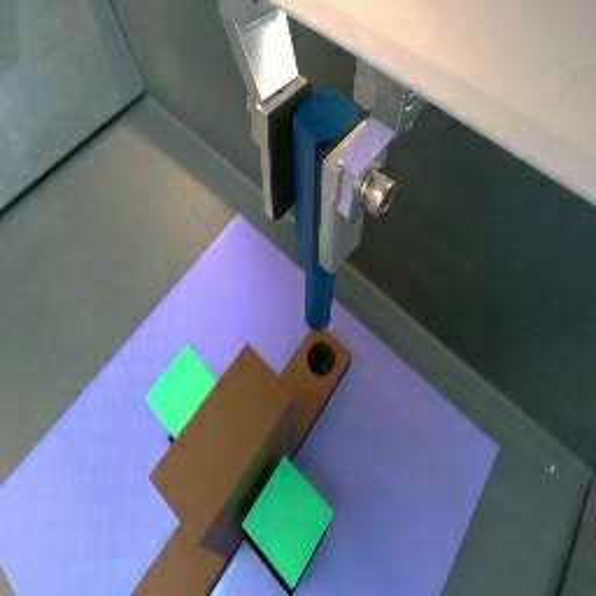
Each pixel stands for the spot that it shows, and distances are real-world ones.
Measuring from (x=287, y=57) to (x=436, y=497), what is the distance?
0.199m

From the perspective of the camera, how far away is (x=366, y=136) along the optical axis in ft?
0.355

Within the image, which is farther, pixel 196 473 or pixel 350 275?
pixel 350 275

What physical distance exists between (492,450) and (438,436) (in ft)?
0.109

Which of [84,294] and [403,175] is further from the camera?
[84,294]

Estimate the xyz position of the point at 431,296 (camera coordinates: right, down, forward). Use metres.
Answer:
(0.118, -0.001, 0.303)

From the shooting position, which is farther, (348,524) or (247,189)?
(247,189)

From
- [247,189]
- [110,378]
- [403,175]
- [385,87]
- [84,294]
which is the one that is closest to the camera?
[385,87]

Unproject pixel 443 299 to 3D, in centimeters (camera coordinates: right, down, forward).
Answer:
(12.4, 0.1, 29.6)

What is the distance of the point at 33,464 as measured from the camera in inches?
8.88

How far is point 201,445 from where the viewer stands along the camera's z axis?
15.1cm

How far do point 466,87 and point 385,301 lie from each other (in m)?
0.274

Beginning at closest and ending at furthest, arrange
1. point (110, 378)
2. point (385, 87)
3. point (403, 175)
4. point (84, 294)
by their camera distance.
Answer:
1. point (385, 87)
2. point (110, 378)
3. point (403, 175)
4. point (84, 294)

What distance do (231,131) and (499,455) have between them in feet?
1.073

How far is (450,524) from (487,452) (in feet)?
0.143

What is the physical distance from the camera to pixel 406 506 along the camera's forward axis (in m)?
0.215

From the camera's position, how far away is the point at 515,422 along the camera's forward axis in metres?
0.289

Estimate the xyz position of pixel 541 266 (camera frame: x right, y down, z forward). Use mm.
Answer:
(162, -15, 233)

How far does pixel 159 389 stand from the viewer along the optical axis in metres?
0.188

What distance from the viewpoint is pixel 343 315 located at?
0.876 ft

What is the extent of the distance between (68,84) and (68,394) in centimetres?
27.0

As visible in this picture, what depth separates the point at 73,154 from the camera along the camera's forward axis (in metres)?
0.409

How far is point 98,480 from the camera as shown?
22.2cm
